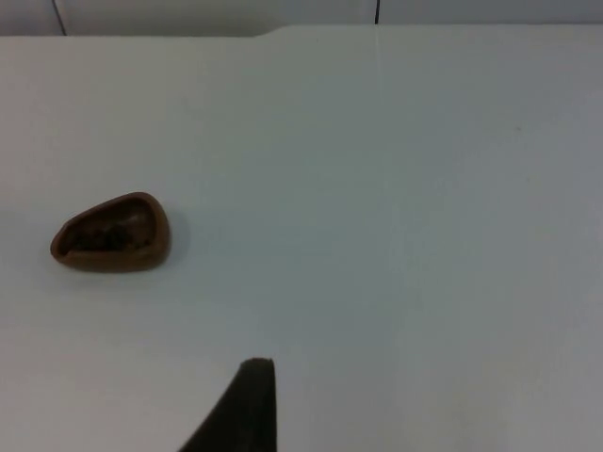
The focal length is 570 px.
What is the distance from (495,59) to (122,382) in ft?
1.772

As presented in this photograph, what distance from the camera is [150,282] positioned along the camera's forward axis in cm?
47.4

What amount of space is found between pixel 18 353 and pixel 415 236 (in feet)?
1.087

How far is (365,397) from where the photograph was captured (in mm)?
407

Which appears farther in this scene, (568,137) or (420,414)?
(568,137)

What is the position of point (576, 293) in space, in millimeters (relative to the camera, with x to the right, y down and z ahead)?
(220, 41, 463)

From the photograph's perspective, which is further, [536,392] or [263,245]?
[263,245]

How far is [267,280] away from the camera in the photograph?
0.474 m

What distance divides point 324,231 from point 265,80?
236 millimetres

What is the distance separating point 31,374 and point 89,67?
394 mm

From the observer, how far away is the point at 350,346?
433 millimetres

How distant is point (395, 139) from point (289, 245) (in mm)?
175

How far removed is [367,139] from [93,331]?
320mm

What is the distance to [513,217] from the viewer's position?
0.516 metres

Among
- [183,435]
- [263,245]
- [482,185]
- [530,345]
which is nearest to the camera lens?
[183,435]

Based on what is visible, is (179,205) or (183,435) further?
(179,205)

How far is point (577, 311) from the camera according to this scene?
452 mm

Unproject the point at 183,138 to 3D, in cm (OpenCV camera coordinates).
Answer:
(-12.0, -10.6, 59.0)

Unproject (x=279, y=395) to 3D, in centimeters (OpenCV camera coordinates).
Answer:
(-1.5, 10.9, 40.9)

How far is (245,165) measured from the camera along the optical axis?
564 mm

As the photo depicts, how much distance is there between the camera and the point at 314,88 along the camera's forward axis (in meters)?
0.644

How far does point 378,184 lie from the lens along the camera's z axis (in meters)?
0.545

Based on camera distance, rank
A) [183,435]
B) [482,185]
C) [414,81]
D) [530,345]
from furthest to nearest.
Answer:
[414,81] > [482,185] > [530,345] > [183,435]
